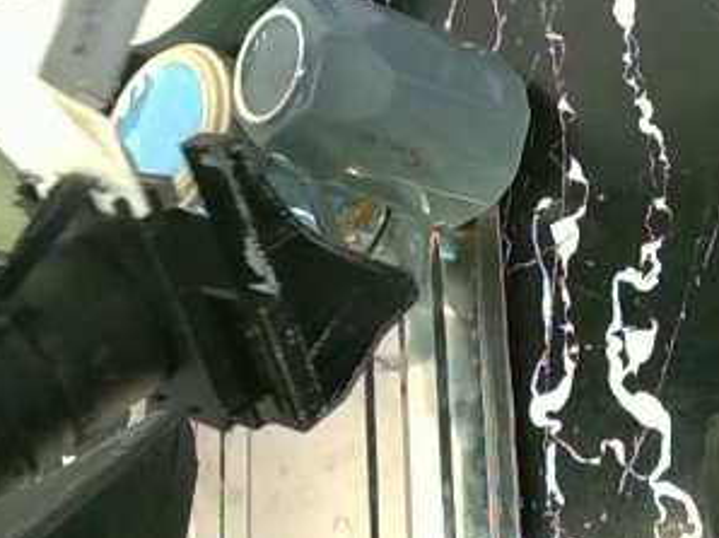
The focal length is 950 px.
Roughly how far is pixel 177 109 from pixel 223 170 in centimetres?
15.3

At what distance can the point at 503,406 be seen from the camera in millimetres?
411

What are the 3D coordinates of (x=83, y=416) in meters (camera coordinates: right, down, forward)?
(-0.079, 0.043, 0.281)

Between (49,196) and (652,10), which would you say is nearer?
(49,196)

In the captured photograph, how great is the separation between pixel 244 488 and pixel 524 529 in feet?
0.570

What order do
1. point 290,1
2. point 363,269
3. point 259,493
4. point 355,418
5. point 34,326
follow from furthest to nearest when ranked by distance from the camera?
point 259,493 → point 355,418 → point 290,1 → point 363,269 → point 34,326

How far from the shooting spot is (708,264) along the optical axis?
0.368m

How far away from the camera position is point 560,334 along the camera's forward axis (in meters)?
0.406

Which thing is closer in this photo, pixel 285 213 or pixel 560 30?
pixel 285 213

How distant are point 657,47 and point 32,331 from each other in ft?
0.922

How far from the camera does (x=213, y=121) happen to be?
1.335 ft

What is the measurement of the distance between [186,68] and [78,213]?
0.150 metres

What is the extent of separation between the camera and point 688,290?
1.218 feet

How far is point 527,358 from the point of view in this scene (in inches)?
16.31

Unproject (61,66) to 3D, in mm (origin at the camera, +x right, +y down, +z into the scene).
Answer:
(-79, -54, 263)

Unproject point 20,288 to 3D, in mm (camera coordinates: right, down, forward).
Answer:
(-97, 6, 282)

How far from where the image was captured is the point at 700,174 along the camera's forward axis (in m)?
0.379

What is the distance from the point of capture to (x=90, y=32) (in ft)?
0.880

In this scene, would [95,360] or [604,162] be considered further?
[604,162]

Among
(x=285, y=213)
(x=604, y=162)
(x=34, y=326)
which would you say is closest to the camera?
(x=34, y=326)

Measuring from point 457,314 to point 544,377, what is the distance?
5.6 centimetres

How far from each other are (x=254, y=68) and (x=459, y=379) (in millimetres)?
164

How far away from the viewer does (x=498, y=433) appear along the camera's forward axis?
410 millimetres
